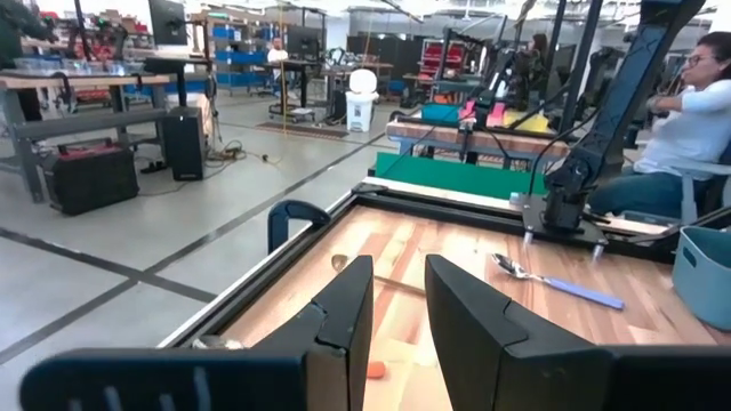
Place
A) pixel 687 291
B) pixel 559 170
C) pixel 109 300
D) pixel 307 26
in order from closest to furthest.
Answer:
pixel 687 291 → pixel 559 170 → pixel 109 300 → pixel 307 26

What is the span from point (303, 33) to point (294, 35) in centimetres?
13.6

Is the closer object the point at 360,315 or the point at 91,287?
the point at 360,315

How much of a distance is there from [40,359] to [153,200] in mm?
1703

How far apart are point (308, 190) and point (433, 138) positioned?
1.804 m

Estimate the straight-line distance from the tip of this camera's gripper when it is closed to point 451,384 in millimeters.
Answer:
35

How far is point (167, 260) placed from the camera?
2.090m

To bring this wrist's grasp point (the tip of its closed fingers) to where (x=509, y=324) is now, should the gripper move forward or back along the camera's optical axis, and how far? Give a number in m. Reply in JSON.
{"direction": "back", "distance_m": 0.045}

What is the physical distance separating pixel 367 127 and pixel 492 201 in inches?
190.70

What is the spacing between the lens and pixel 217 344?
1.083 feet

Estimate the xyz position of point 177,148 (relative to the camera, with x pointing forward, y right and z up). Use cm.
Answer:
(335.0, -173.3, 54.2)

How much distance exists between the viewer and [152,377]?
0.034 meters

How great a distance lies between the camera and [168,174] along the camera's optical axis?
349.3 cm

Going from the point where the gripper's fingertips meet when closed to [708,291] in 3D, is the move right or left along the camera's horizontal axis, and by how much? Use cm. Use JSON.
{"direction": "right", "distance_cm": 38.1}

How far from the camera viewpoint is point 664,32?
18.64 inches

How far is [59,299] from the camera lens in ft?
5.601

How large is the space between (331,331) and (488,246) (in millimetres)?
568

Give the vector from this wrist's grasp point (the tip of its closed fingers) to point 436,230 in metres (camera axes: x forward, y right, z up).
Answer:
(0.526, 0.108, -0.018)

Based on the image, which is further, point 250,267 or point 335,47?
point 335,47

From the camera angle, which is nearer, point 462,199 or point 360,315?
point 360,315

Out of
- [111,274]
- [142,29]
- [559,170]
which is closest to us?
[559,170]

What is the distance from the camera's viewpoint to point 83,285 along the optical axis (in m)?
1.811

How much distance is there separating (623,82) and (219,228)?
243.5 centimetres

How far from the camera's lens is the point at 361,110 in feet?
17.502

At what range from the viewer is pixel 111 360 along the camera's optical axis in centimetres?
3.4

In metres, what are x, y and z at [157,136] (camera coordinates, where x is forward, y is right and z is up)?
(3.674, -2.110, 0.721)

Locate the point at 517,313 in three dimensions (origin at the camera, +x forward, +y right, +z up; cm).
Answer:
(6.9, 2.8, -2.0)
